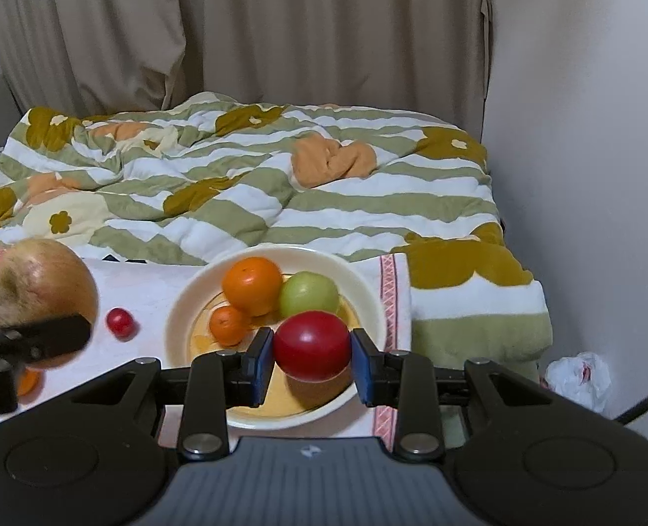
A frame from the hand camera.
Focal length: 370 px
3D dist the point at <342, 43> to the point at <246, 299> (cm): 119.6
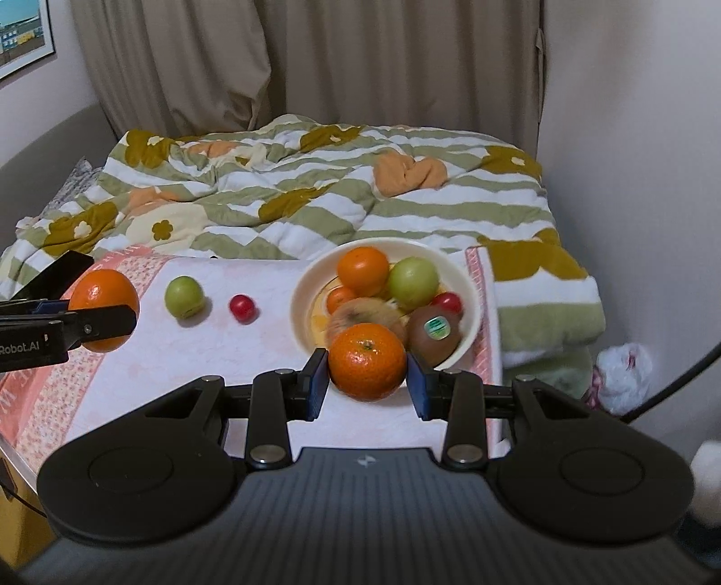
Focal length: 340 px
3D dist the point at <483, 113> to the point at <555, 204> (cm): 53.9
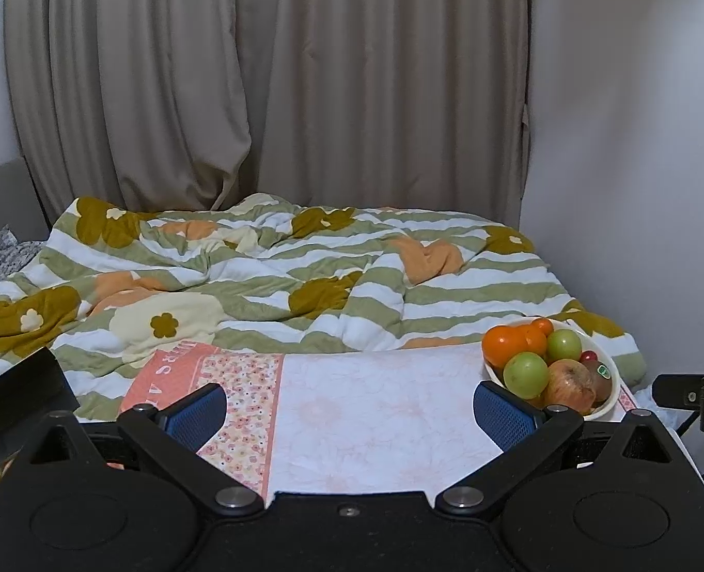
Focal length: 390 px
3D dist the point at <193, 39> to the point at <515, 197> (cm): 139.2
